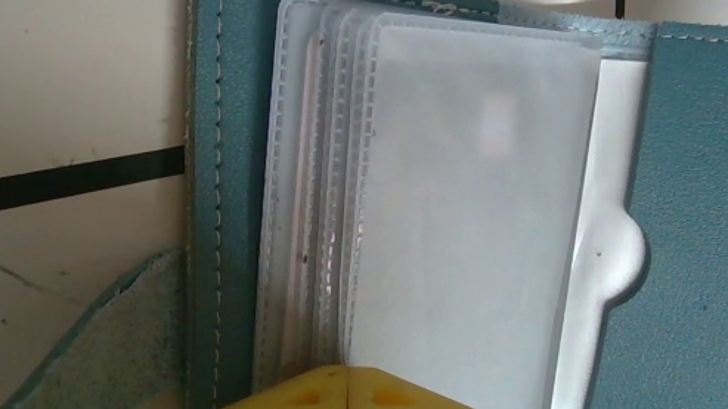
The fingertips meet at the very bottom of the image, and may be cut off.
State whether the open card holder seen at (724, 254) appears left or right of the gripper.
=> Pretty sure it's right.
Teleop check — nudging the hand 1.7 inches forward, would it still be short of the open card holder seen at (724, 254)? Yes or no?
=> no
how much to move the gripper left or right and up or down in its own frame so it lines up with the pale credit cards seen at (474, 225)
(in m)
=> Go 0.021 meters to the right and 0.025 meters up.
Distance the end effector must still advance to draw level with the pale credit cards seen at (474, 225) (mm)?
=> I'd say 12 millimeters.
